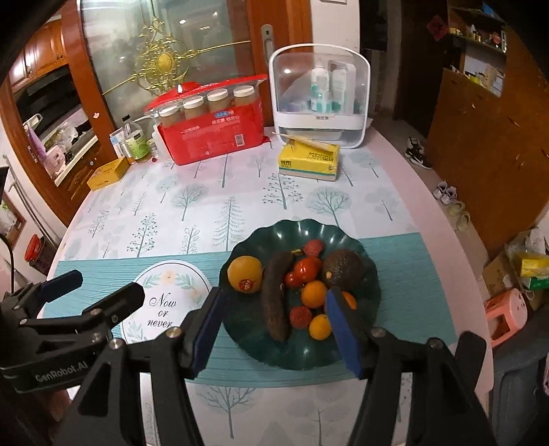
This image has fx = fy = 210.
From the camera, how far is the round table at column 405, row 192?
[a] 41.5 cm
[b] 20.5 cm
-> [a] 41.5 cm
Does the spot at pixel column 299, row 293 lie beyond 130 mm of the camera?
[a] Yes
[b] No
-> [a] Yes
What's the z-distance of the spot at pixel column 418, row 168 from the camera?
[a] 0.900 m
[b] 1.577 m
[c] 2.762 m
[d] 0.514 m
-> [b] 1.577 m
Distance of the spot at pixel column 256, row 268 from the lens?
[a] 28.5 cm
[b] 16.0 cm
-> [a] 28.5 cm
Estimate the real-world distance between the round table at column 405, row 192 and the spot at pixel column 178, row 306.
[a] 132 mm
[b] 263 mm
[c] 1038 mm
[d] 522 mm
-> [d] 522 mm
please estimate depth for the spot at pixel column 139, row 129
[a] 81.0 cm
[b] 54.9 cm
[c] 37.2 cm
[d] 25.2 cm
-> [b] 54.9 cm
